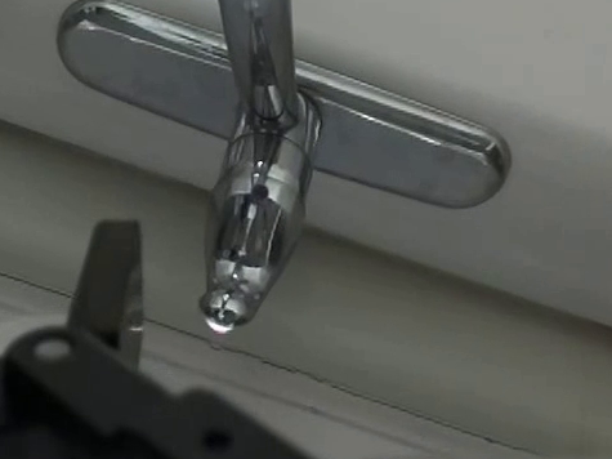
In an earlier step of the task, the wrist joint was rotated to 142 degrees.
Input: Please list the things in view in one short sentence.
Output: A shiny chrome fixture with a long rounded plate, a pale surface behind it, and part of a dark gripper are in view.
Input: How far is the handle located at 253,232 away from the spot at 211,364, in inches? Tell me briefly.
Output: ~5.0 inches
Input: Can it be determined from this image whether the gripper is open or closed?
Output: No, only part of it is visible.
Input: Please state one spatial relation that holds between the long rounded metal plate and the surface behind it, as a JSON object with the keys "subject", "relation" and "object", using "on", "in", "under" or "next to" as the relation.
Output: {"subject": "long rounded metal plate", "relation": "on", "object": "pale surface"}
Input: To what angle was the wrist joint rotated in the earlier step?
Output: 142 degrees
